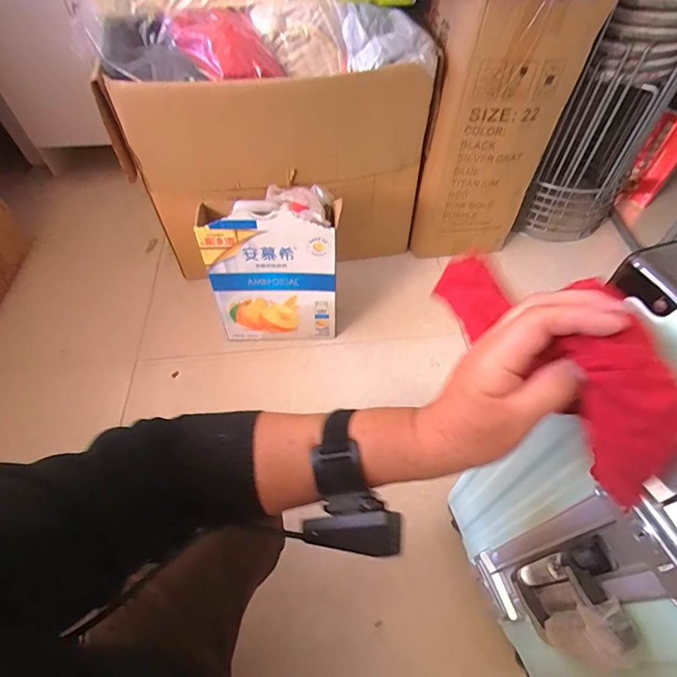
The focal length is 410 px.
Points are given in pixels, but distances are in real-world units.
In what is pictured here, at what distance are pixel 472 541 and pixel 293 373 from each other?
0.512 metres

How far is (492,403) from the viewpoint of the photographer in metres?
0.236

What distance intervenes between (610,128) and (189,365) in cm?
114.7

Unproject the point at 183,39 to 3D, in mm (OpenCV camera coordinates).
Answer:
(-292, -564, 776)

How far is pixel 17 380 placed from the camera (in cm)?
102.1

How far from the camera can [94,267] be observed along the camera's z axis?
112.9 centimetres

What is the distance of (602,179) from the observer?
108.1 centimetres

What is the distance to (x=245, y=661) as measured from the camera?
0.687 m

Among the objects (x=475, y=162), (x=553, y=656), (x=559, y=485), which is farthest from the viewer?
(x=475, y=162)

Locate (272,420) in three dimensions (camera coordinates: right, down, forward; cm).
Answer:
(-5.0, 6.2, 31.1)

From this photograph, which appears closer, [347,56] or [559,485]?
[559,485]

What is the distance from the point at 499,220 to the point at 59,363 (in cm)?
119.1

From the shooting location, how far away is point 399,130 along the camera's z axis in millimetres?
872

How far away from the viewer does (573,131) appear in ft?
3.213

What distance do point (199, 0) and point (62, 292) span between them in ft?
2.571

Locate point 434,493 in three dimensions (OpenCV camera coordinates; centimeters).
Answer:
(18.4, 29.5, 77.9)

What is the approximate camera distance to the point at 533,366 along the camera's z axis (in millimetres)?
242

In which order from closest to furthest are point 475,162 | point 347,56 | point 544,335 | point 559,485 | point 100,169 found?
point 544,335, point 559,485, point 347,56, point 475,162, point 100,169

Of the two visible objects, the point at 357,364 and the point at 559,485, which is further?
the point at 357,364

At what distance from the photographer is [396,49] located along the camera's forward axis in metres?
0.764

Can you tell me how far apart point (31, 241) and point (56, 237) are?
0.060 metres

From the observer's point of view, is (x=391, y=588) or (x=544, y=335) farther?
(x=391, y=588)

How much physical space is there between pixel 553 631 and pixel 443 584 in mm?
348
